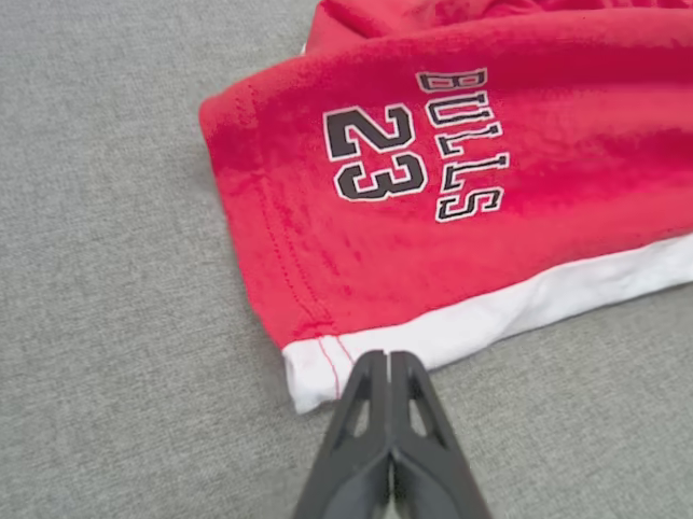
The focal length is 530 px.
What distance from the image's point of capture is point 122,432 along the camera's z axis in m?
0.143

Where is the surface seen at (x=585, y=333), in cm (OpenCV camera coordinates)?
(8.6, 2.7, 18.3)

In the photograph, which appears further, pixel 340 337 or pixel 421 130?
pixel 421 130

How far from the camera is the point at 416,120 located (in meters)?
0.190

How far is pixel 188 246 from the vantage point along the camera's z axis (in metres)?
0.176

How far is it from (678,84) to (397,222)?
0.130 m

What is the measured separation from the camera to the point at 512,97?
195 millimetres

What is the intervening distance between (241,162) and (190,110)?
0.138 ft

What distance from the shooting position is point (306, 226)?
177mm

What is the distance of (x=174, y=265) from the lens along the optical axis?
0.562 feet

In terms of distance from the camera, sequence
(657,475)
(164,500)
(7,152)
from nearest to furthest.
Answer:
(164,500), (657,475), (7,152)

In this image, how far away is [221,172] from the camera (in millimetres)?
185

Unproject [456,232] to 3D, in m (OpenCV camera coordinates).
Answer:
(0.038, -0.009, 0.184)

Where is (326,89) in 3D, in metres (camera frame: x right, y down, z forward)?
(-0.006, -0.056, 0.182)

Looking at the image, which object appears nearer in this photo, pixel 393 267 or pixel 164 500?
pixel 164 500

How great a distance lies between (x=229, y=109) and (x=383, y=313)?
0.082m

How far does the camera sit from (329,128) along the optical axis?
0.186 meters

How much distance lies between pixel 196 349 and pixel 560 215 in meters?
0.134

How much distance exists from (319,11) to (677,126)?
0.153 meters

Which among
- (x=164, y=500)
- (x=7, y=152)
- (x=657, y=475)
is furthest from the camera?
(x=7, y=152)

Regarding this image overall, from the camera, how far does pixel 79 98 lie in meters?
0.206

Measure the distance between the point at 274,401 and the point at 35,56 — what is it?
167mm
